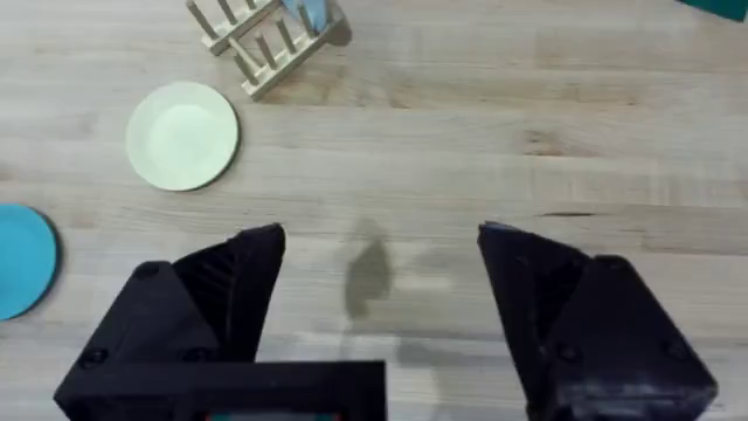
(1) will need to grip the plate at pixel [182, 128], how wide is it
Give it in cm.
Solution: 11.7 cm
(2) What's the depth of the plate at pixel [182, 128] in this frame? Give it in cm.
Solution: 44.0 cm
